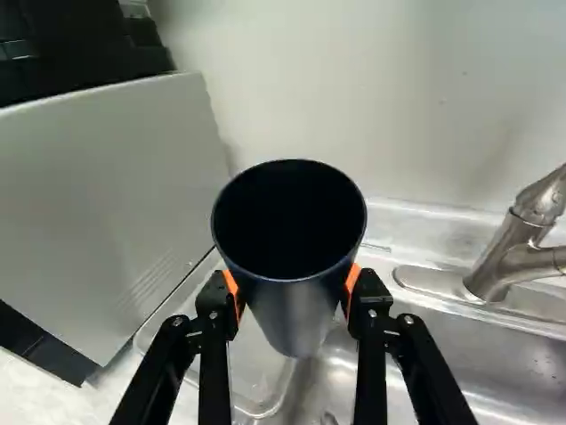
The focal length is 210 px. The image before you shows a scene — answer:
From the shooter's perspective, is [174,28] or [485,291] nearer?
[485,291]

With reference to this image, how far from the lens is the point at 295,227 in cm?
16.9

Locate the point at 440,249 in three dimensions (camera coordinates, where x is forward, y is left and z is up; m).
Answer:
(0.399, -0.306, -0.073)

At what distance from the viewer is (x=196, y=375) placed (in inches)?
10.43

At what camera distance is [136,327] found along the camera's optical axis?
12.19 inches

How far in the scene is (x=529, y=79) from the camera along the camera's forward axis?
25.4 centimetres

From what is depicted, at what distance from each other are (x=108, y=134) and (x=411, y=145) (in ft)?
1.388

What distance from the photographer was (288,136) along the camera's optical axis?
0.430m

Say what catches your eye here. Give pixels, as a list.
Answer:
- cup (295, 311)

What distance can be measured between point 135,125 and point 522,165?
1.792 ft

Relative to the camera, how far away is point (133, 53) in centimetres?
28.4

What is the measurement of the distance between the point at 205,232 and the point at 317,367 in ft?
1.167

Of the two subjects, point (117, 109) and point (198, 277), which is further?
point (198, 277)

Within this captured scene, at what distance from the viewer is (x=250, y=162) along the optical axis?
0.501 m

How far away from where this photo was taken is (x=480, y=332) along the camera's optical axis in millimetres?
308

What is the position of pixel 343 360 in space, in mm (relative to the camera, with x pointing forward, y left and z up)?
(433, -127, -313)

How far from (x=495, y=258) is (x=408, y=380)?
0.290 m

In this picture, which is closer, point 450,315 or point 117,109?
point 117,109
